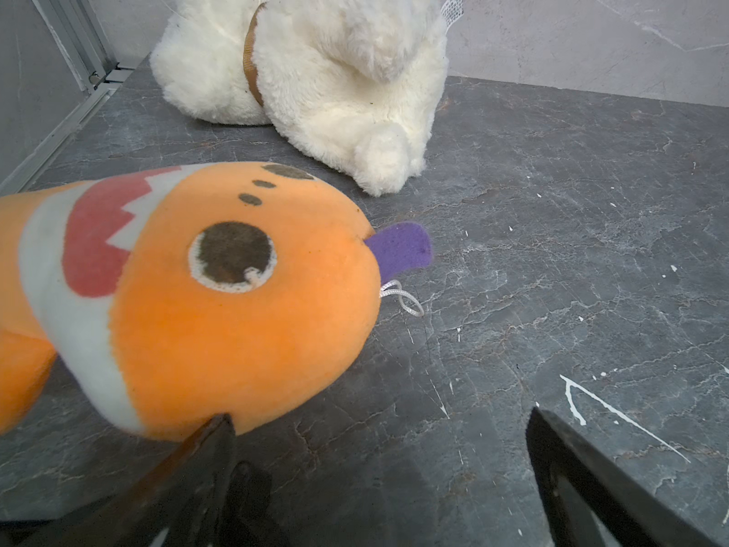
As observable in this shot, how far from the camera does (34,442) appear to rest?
13.9 cm

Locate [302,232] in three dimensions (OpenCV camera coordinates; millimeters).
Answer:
(-21, -14, 108)

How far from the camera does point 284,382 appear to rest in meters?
0.10

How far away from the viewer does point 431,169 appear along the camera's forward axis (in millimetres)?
274

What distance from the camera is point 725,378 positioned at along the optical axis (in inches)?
7.09

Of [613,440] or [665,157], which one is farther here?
[665,157]

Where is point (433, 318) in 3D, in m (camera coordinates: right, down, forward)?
(0.044, 0.026, 0.190)

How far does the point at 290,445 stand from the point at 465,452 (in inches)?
3.35

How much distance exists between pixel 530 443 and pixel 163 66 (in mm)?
296

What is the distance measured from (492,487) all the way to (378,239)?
4.78 inches

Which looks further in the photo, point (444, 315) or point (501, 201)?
point (501, 201)

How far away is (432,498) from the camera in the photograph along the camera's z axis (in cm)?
14.0

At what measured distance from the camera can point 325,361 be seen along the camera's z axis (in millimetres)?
109

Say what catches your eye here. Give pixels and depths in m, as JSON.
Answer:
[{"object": "orange plush fish", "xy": [210, 294], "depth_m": 0.092}, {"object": "white plush", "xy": [334, 85], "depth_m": 0.202}]

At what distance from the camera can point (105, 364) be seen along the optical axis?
0.296 feet

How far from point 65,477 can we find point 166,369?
0.09m

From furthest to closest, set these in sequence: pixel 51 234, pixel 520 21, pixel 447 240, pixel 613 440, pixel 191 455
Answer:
pixel 520 21 → pixel 447 240 → pixel 613 440 → pixel 51 234 → pixel 191 455

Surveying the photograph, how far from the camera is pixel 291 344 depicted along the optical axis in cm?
10.1
